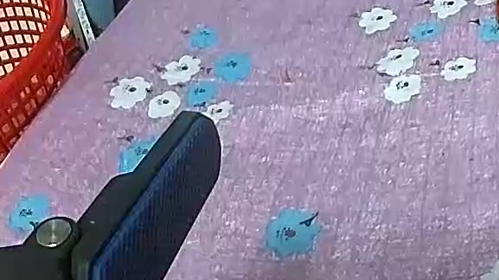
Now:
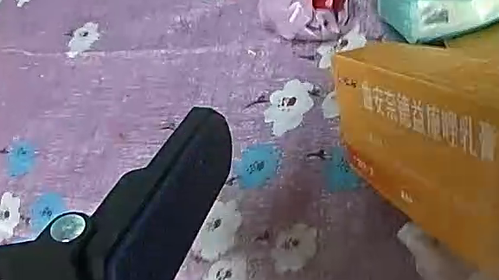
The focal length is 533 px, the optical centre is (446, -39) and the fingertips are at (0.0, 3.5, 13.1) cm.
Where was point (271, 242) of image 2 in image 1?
[441, 66]
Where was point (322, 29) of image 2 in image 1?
out of view
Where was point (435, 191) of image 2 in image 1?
out of view
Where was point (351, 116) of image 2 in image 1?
out of view
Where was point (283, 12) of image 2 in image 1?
out of view
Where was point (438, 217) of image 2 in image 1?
out of view
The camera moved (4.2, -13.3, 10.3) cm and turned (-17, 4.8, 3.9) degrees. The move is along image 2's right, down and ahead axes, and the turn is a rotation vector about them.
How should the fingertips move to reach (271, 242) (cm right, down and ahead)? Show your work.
Match in image 1: (441, 66)
Lens distortion: too large to triangulate
Depth by eye ≈ 17.5 cm
Right of the camera ≈ -6.7 cm
Down from the camera ≈ 10.7 cm
From the fingertips = (right, down, depth) - fingertips = (-6.7, 10.7, 17.5) - (0.0, 3.5, 13.1) = (-6.7, 7.2, 4.4) cm
Between the fingers? no
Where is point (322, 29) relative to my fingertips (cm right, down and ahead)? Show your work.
Match in image 1: out of view, so can't triangulate
Depth by eye ≈ 23.4 cm
Right of the camera ≈ -5.6 cm
Down from the camera ≈ 3.1 cm
From the fingertips = (right, down, depth) - fingertips = (-5.6, 3.1, 23.4) - (0.0, 3.5, 13.1) = (-5.6, -0.4, 10.3) cm
Between the fingers? no
